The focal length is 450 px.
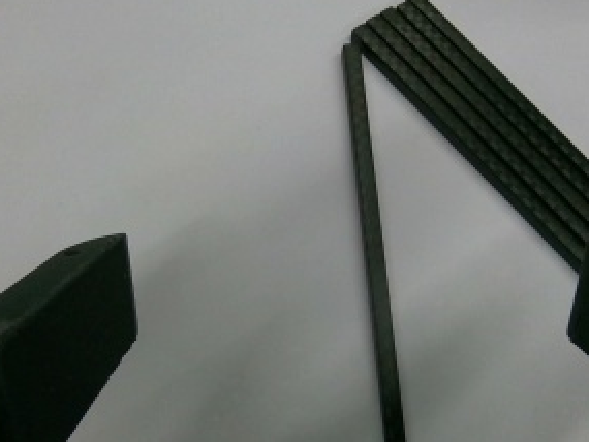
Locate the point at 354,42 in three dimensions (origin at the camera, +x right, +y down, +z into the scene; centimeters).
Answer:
(2.2, -6.4, 15.9)

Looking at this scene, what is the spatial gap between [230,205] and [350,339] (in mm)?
54

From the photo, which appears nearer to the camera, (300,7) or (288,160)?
(288,160)

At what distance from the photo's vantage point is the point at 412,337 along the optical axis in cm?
12.6

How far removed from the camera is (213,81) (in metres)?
0.156

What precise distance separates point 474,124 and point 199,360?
0.367 feet

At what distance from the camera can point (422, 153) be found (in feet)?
0.477

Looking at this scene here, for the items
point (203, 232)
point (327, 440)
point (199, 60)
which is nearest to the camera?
point (327, 440)

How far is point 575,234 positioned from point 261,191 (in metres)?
0.097

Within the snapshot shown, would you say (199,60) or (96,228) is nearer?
(96,228)

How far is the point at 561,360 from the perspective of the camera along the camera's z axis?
0.403ft

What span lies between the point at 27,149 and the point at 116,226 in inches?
1.65

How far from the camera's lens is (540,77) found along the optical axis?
155 millimetres

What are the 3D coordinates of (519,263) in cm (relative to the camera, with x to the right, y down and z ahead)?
(6.8, 1.3, 13.2)

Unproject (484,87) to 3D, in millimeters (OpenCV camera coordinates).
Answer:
(65, -45, 149)

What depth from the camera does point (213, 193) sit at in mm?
142

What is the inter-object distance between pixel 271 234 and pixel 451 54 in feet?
0.291

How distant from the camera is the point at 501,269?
132mm

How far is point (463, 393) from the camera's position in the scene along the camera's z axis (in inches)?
4.75

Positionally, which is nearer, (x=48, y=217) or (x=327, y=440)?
(x=327, y=440)

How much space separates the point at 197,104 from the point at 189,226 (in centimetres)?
4.4

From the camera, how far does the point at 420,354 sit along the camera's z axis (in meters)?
0.124

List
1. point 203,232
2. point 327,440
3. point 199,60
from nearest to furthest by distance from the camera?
point 327,440 → point 203,232 → point 199,60
